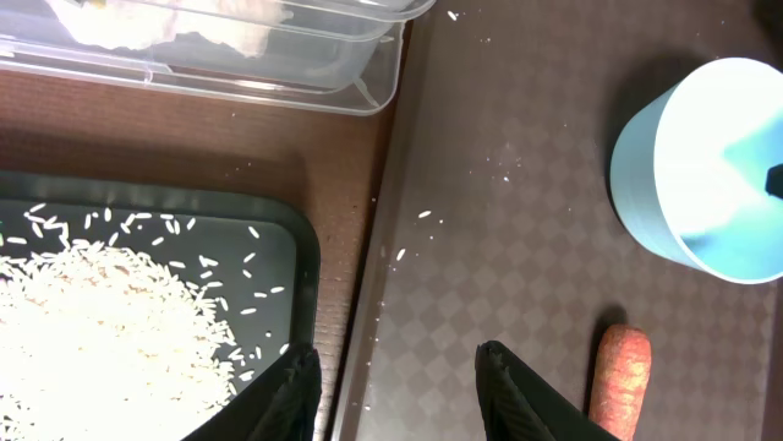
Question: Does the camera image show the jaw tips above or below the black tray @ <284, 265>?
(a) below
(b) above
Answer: a

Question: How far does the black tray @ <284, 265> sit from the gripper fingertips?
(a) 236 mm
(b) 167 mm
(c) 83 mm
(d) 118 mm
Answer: d

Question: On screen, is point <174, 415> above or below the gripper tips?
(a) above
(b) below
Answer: b

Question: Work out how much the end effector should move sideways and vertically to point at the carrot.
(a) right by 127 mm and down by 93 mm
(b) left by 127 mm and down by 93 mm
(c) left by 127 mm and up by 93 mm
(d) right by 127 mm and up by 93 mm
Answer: a

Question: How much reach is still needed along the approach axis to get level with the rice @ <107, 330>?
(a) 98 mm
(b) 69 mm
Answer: b

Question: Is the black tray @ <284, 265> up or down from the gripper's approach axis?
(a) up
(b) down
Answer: b

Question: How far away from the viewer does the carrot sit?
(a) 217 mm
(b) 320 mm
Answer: a

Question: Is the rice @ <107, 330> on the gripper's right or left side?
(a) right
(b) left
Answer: b

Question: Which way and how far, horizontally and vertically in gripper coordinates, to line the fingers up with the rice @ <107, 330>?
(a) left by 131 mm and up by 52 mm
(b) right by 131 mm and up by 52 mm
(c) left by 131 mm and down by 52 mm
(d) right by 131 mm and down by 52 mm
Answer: c

